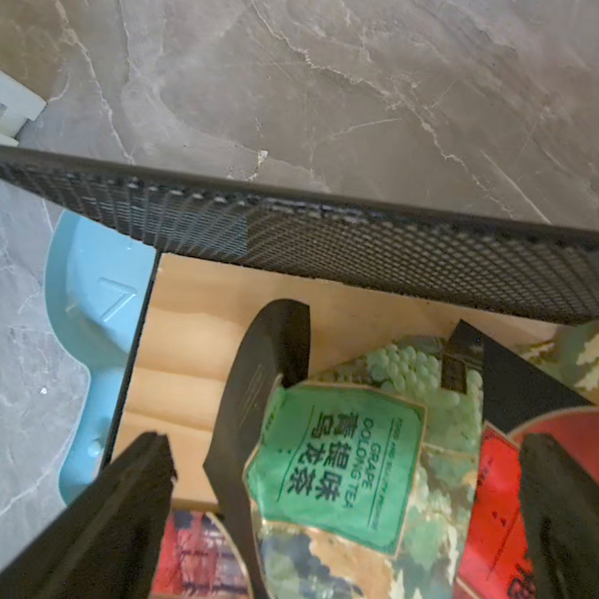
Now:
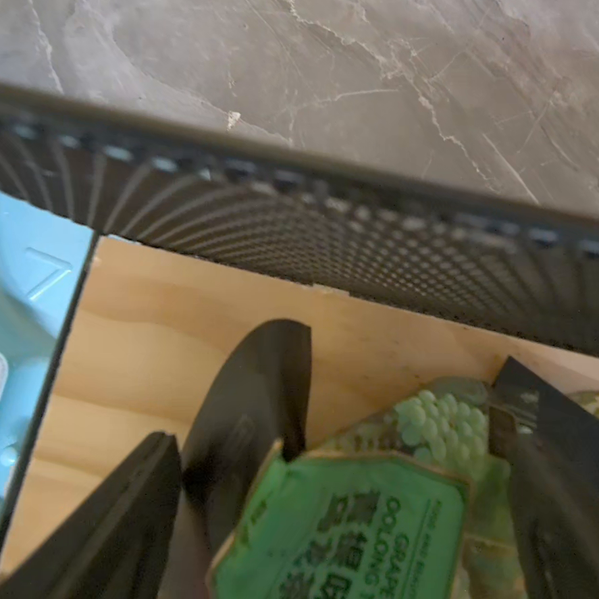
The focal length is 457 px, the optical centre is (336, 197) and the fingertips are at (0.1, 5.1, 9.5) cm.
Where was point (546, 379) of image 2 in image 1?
[491, 336]
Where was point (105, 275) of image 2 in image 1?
[167, 281]
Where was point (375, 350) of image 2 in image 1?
[361, 322]
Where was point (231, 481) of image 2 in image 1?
[255, 408]
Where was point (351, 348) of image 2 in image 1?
[343, 322]
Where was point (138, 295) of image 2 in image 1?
[191, 293]
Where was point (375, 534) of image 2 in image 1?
[357, 444]
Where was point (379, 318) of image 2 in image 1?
[364, 299]
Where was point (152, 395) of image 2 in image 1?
[202, 363]
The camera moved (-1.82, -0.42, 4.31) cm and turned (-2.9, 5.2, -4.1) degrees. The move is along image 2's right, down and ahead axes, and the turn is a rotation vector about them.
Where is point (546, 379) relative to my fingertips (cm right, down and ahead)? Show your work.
Match in image 1: (491, 336)
Lens distortion: small
With the camera's turn undone = (491, 336) rotated by (2.9, -5.2, 4.1) degrees = (435, 317)
Shift in x = 435 - 546 = -111 px
Pixels from centre = 435 - 336 = 99 px
Depth = (focal length × move right - pixels from centre × move ahead) / shift = (457 × (-1.82) - 99 × 4.31) / (-111) = (-831.74 - 426.69) / (-111) = -1258.43 / (-111) = 11.3 cm
Right of the camera ≈ 5.2 cm
Down from the camera ≈ 4.2 cm
Offset = (right, down, depth) - fingertips = (5.2, 4.2, 11.3) - (0.1, 5.1, 9.5) = (5.1, -0.9, 1.8) cm
Would closing now pinch that exact spot? no
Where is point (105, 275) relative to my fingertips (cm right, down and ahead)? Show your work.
Match in image 1: (167, 281)
Lens distortion: small, but non-square pixels can throw off triangulation
Estimated depth ≈ 12.0 cm
Right of the camera ≈ -6.1 cm
Down from the camera ≈ 1.9 cm
Offset = (right, down, depth) - fingertips = (-6.1, 1.9, 12.0) - (0.1, 5.1, 9.5) = (-6.2, -3.2, 2.5) cm
Would closing now pinch that exact spot? no
